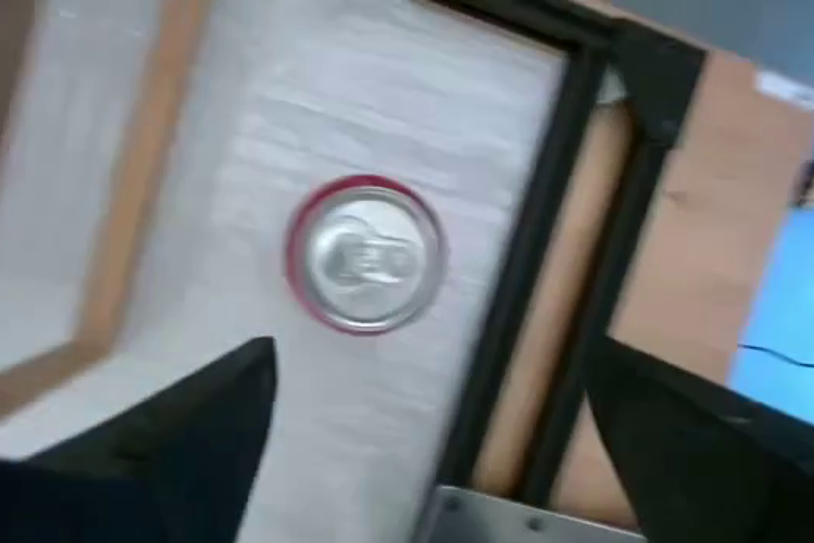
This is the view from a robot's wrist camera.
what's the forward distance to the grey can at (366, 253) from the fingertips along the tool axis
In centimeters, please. 20.6 centimeters.
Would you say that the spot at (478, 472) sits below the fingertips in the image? Yes.
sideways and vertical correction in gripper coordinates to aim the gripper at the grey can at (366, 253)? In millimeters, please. 22 millimeters left; 38 millimeters down.
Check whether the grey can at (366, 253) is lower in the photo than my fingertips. No.
